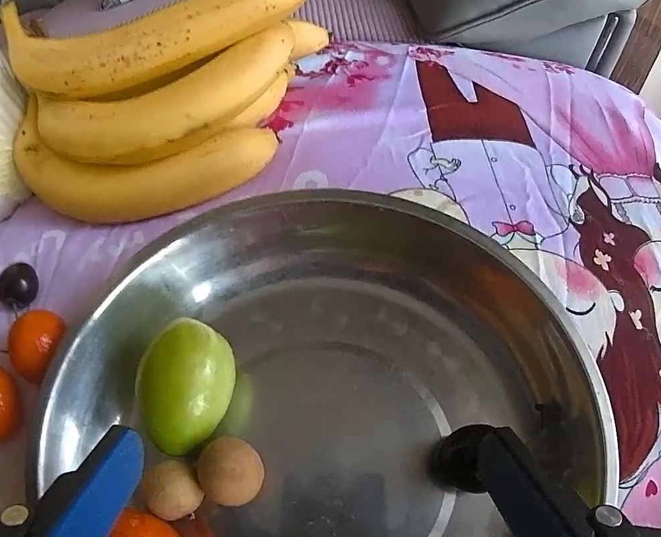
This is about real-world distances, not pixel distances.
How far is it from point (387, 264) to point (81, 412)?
0.15 meters

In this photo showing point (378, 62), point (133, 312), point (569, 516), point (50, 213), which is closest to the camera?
point (569, 516)

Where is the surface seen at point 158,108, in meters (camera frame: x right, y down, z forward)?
(-0.089, -0.087, 0.192)

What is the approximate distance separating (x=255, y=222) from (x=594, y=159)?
0.832 feet

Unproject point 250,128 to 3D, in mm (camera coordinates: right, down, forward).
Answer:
(-48, -87, 237)

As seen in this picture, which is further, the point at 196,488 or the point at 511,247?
the point at 511,247

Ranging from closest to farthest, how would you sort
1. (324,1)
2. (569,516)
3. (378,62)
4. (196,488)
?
(569,516) → (196,488) → (378,62) → (324,1)

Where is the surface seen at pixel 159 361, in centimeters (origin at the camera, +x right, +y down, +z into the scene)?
(-6.4, 3.4, 14.0)

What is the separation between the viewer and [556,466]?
0.14 m

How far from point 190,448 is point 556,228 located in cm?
22.5

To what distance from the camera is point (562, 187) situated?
0.779 ft

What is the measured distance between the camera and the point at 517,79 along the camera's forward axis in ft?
1.02

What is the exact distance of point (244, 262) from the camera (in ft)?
0.61

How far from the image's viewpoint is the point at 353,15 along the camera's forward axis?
0.38m

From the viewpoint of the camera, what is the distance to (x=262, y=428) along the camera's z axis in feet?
0.53

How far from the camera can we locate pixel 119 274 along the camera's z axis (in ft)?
0.53

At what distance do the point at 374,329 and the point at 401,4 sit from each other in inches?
15.87

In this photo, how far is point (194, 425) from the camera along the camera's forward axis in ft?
0.45

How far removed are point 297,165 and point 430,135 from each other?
93 mm

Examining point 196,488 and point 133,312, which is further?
point 133,312

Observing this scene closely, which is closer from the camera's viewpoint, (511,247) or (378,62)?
(511,247)

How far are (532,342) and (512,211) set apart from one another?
0.306 ft

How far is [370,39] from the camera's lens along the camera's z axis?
0.37 meters
